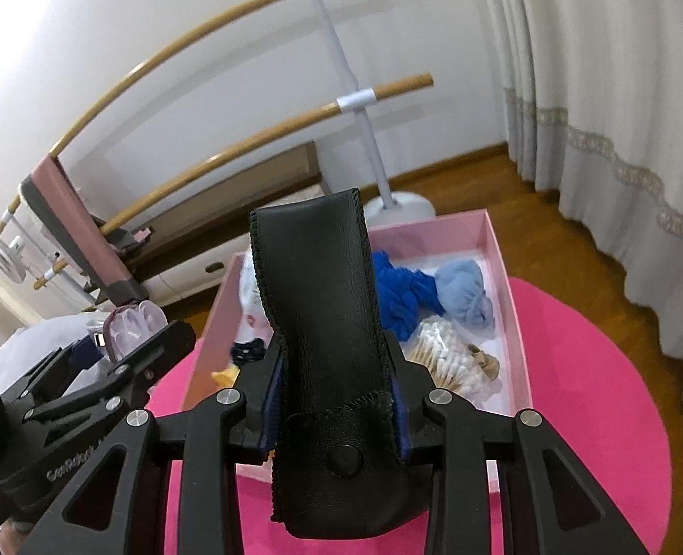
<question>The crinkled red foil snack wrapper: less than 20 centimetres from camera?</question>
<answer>not in frame</answer>
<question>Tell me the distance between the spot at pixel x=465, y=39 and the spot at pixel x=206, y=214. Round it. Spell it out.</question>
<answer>one hundred forty centimetres</answer>
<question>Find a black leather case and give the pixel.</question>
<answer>x=323, y=333</answer>
